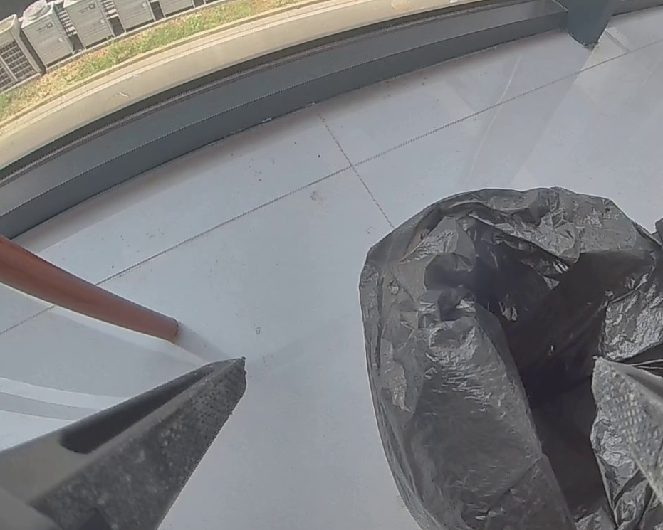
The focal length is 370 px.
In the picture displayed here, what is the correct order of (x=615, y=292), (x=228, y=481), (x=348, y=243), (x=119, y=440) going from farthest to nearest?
1. (x=348, y=243)
2. (x=228, y=481)
3. (x=615, y=292)
4. (x=119, y=440)

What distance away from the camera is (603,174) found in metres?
0.51

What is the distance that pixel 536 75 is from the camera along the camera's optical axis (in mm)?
591

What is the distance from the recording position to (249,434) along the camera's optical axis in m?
0.42

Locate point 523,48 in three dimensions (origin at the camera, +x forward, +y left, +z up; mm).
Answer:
(621, -398, 453)

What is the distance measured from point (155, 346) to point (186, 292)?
3.06 inches

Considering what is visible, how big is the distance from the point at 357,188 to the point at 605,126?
0.50m

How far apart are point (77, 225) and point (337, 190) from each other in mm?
394

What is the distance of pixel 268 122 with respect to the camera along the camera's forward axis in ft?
1.84

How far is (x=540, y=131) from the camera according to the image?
0.54 meters

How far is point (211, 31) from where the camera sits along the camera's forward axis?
46.7cm

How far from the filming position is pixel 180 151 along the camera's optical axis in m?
0.53

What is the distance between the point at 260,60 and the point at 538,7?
625 mm

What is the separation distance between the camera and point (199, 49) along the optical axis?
0.48m

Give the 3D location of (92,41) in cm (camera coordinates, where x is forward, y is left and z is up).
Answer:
(40.2, 33.4, 27.3)

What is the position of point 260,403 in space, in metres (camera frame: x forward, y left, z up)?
(0.427, 0.083, -0.158)

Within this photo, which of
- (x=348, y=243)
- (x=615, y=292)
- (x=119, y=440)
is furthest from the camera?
(x=348, y=243)

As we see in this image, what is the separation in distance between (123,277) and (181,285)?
87 millimetres

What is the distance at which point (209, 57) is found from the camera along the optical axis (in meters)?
0.50

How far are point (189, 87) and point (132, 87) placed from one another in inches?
3.45

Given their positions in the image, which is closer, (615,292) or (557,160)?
(615,292)

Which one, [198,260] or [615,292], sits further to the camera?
[198,260]

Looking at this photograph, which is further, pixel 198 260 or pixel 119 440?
pixel 198 260
